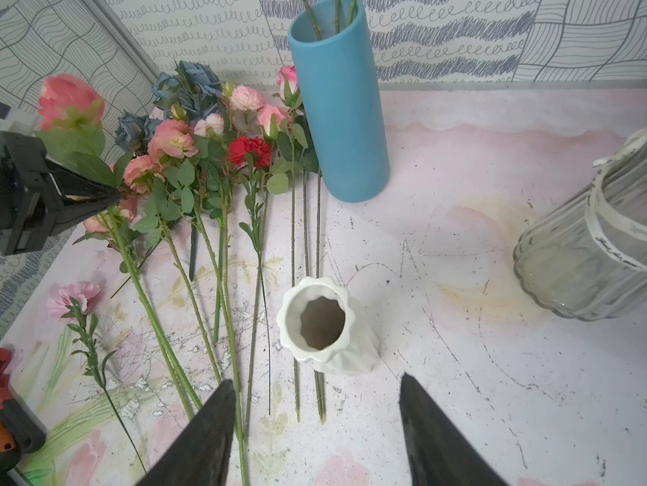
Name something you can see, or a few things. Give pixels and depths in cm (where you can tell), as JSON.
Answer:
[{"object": "pink flowers", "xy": [173, 140], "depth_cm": 43.9}, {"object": "white vase", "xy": [324, 329]}, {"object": "pink flower", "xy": [70, 100]}, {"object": "glass vase", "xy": [601, 252]}]

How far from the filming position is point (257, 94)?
0.47m

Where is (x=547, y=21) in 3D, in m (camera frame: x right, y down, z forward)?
(0.300, -0.276, 0.369)

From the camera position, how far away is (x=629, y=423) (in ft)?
0.82

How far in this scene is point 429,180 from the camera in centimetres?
39.5

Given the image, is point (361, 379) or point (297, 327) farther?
point (361, 379)

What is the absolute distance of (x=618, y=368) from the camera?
0.27 metres

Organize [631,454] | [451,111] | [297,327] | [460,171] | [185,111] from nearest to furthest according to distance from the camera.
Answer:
[297,327] → [631,454] → [460,171] → [451,111] → [185,111]

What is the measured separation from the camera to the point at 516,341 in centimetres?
29.5

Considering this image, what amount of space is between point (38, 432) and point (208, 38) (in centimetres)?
69.8

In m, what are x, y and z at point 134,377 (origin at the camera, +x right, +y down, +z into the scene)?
(-0.275, 0.181, 0.386)

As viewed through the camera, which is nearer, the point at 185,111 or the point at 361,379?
the point at 361,379

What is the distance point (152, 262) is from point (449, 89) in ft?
1.91

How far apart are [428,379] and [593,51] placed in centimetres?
46.9

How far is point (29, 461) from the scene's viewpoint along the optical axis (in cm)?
37.3

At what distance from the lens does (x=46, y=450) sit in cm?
37.4

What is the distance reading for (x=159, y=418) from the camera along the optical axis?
35.4 centimetres

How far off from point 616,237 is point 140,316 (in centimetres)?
55.5
